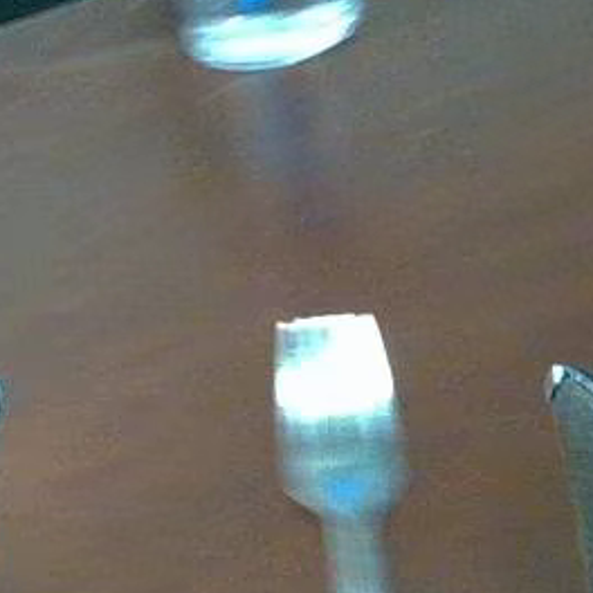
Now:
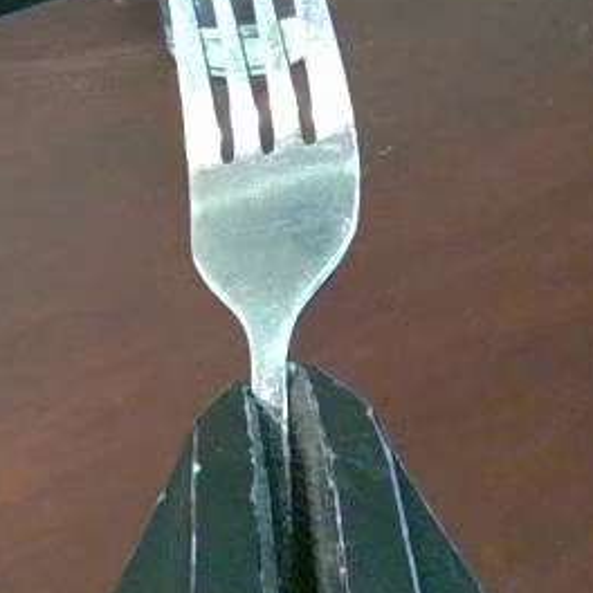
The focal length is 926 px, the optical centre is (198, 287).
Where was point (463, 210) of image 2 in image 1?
[507, 188]
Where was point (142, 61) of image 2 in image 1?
[160, 57]
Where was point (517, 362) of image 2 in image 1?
[577, 341]
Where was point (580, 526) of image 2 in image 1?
out of view
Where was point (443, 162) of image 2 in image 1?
[482, 143]
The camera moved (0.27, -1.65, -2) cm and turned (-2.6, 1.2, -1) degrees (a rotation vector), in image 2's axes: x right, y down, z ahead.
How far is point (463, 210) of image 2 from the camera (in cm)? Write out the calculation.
Same point in image 1: (507, 188)
Lens distortion: small
Corrected for the turn = (507, 188) rotated by (2.6, -1.2, 1) degrees = (489, 151)
Parallax in y = 151 - 210 = -59 px
Pixels from centre = 151 - 287 = -136 px
Depth = (focal length × move down - pixels from centre × move ahead) / parallax = (926 × (-1.65) - (-136) × (-2)) / (-59) = (-1527.9 - 272) / (-59) = -1799.9 / (-59) = 30.5 cm
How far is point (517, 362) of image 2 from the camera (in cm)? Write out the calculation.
Same point in image 1: (577, 341)
Lens distortion: small
Corrected for the turn = (577, 341) rotated by (2.6, -1.2, 1) degrees = (553, 305)
Parallax in y = 305 - 362 = -57 px
Pixels from centre = 305 - 287 = 18 px
Depth = (focal length × move down - pixels from centre × move ahead) / parallax = (926 × (-1.65) - 18 × (-2)) / (-57) = (-1527.9 - (-36)) / (-57) = -1491.9 / (-57) = 26.2 cm
